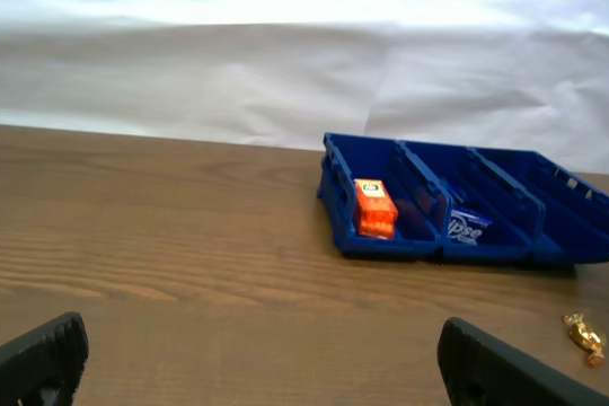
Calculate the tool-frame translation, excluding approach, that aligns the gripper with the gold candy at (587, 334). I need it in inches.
Right: 11.1 in; down: 6.7 in.
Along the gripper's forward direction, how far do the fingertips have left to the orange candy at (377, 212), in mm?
292 mm.
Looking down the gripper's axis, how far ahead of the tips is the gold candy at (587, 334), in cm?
18.2 cm.
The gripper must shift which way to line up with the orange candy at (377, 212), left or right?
Right.
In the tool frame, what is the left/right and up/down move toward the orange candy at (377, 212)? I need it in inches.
Right: 4.5 in; down: 4.5 in.
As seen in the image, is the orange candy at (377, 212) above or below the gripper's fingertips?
Above.
